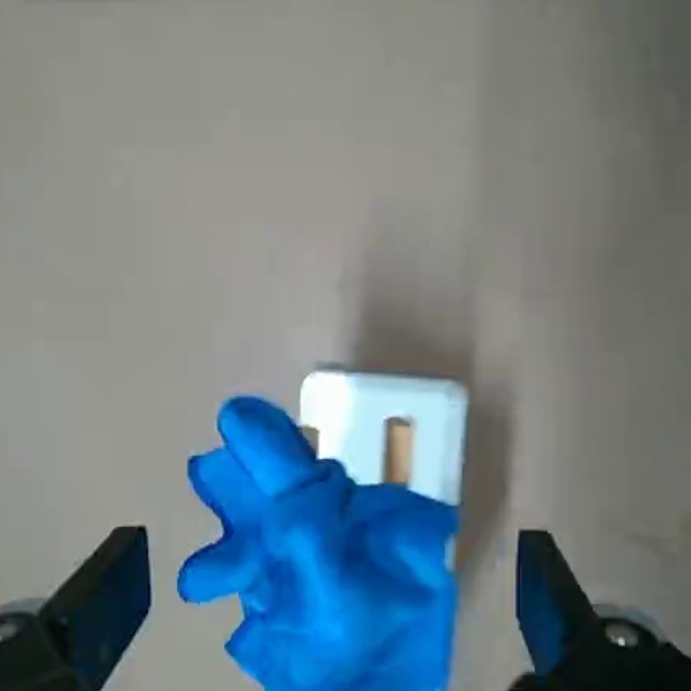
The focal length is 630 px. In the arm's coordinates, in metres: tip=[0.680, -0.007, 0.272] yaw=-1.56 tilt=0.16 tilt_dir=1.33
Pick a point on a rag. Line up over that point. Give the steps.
Rag: at (326, 561)
Where the gripper would land: (427, 378)
Gap right in the picture ≈ -0.025 m
Gap up in the picture ≈ -0.048 m
Picture right, in the arm's axes = (cos(yaw), sin(yaw)) = (cos(-1.56), sin(-1.56)) = (0.011, -1.000)
Picture up, in the arm's axes = (-sin(yaw), cos(yaw)) = (1.000, 0.011)
Move = gap right · picture right + gap up · picture up = -0.025 · (0.011, -1.000) + (-0.048) · (1.000, 0.011) = (-0.048, 0.024) m
New position = tip + move = (0.680, -0.007) + (-0.048, 0.024) = (0.632, 0.017) m
Length of the move = √((-0.048)² + 0.024²) = 0.054 m
Lined up before moving (within 0.02 m)? 0.054 ≥ 0.02, so no
